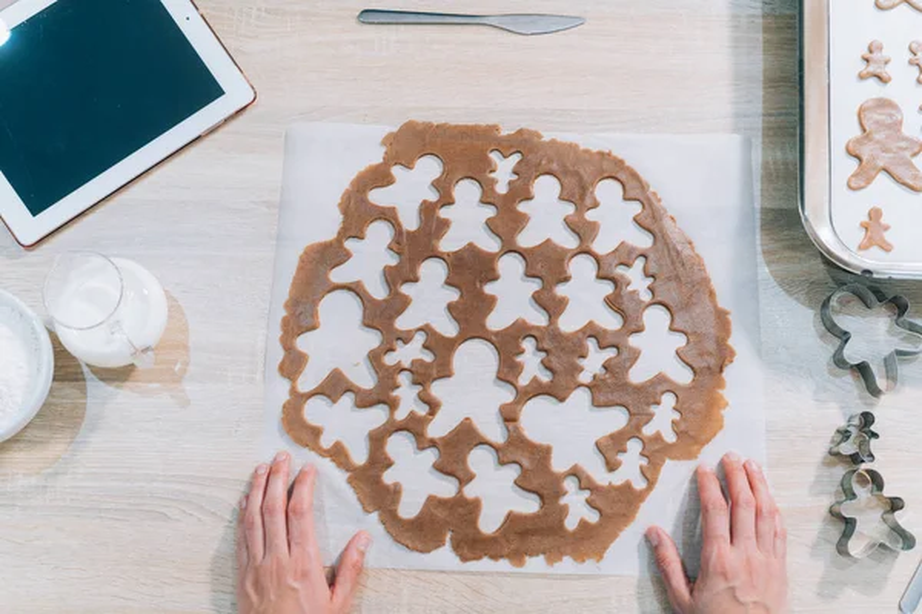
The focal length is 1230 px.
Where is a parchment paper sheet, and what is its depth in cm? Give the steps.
Position in the image: (698, 212)
Opposite edges: (269, 332), (758, 313)
Apparent size = √((758 − 269)² + (332 − 313)²) = 489 px
True size ≈ 42.2 cm
Distance = focal length × true size / apparent size = 1230 × 42.2 / 489 = 106.1 cm
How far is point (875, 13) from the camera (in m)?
1.05
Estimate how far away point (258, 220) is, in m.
1.06
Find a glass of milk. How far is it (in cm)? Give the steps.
Position in the image: (106, 309)
Opposite edges: (53, 267), (152, 347)
Apparent size = √((152 − 53)² + (347 − 267)²) = 127 px
True size ≈ 10.3 cm
Distance = focal length × true size / apparent size = 1230 × 10.3 / 127 = 99.8 cm
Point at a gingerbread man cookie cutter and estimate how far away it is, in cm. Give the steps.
Position in the image: (887, 516)
Opposite edges: (850, 472), (898, 551)
Apparent size = √((898 − 850)² + (551 − 472)²) = 92 px
True size ≈ 7.6 cm
Distance = focal length × true size / apparent size = 1230 × 7.6 / 92 = 101.6 cm
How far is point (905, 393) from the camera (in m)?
1.03
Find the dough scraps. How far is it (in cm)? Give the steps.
Position in the image: (507, 343)
Opposite edges: (394, 134), (618, 533)
Apparent size = √((618 − 394)² + (533 − 134)²) = 458 px
True size ≈ 38.7 cm
Distance = focal length × true size / apparent size = 1230 × 38.7 / 458 = 103.9 cm
